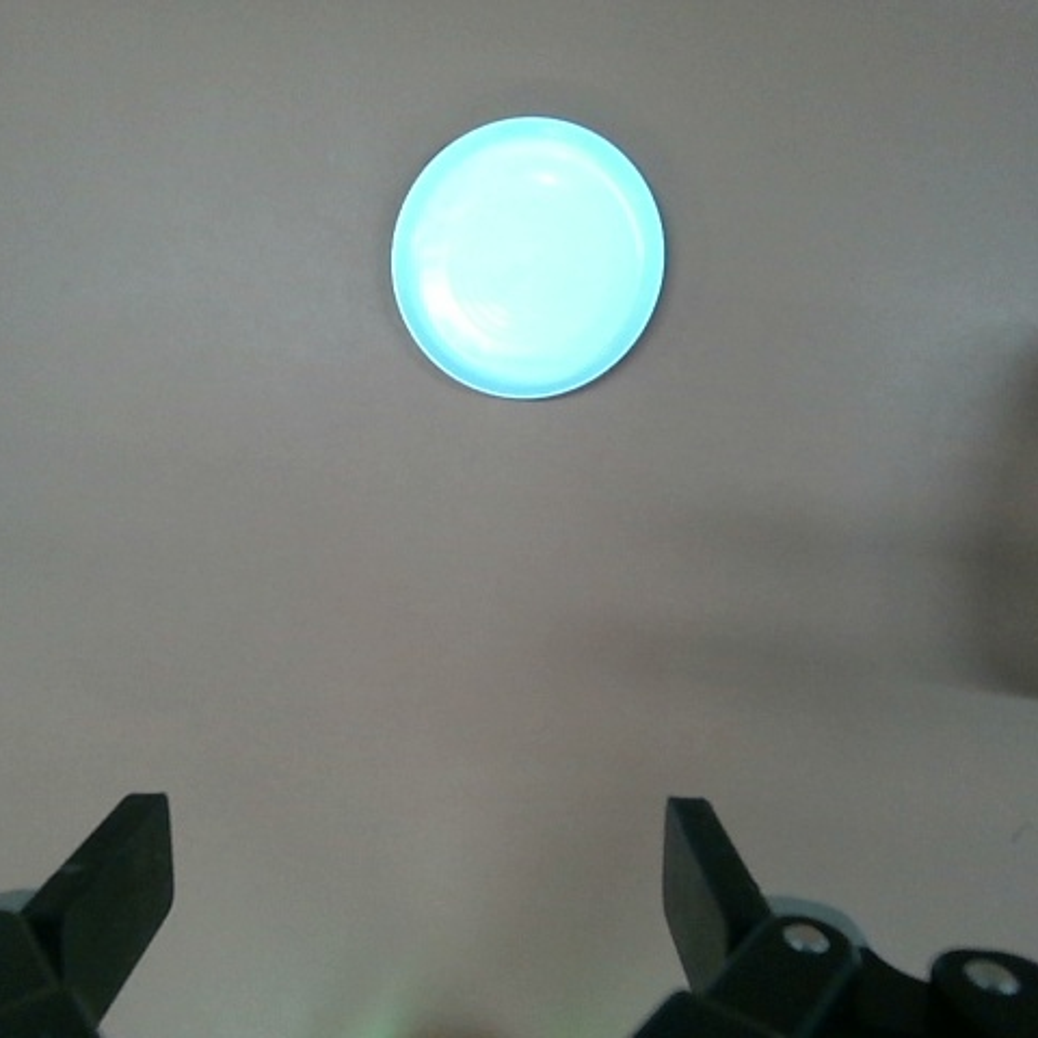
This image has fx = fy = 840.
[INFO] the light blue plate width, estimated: 0.18 m.
